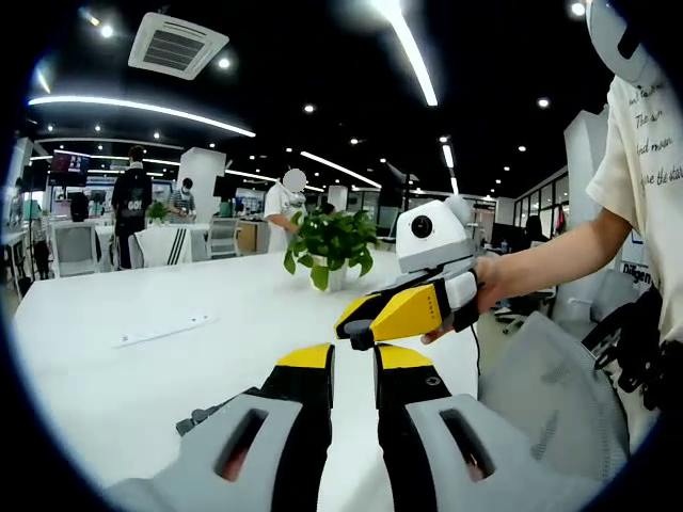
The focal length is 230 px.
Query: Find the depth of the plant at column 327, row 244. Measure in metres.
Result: 0.735 metres
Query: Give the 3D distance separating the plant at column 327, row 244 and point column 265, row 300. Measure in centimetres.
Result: 26.7 centimetres
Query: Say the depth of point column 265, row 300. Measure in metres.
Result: 0.644 metres
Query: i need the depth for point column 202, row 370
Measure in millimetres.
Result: 282 millimetres
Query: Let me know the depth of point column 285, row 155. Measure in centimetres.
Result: 499.8 centimetres
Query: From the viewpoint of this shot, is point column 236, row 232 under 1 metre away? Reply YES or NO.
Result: NO
